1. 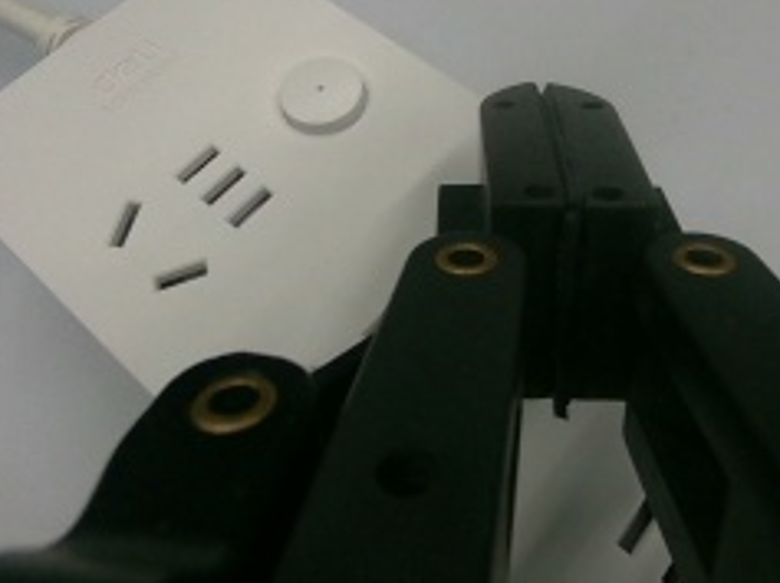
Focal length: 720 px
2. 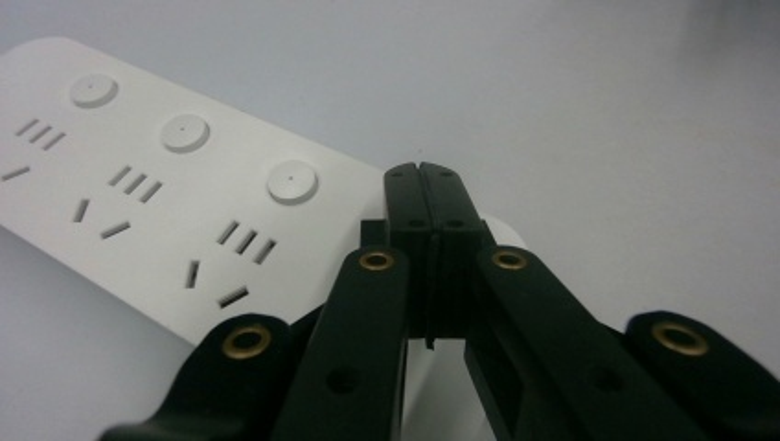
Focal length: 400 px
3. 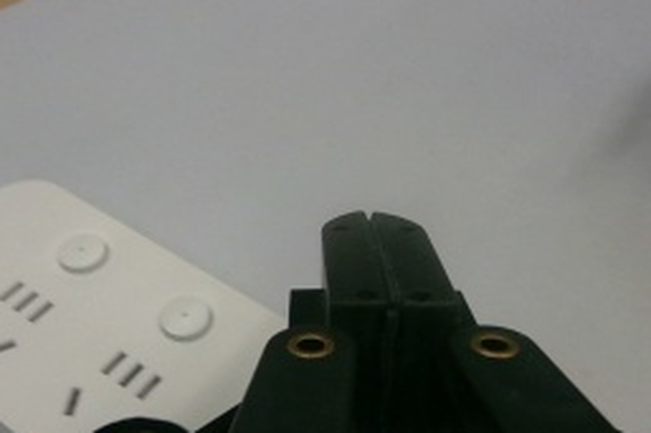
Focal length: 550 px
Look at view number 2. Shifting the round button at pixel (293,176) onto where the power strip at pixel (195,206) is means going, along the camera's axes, 1.1 inches left, 0.3 inches down and 0.1 inches back.
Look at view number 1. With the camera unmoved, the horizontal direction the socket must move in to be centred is right.
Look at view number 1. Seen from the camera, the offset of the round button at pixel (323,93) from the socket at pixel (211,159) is 0.7 inches right, 0.4 inches up and 0.2 inches forward.
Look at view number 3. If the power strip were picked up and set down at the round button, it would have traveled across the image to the right.
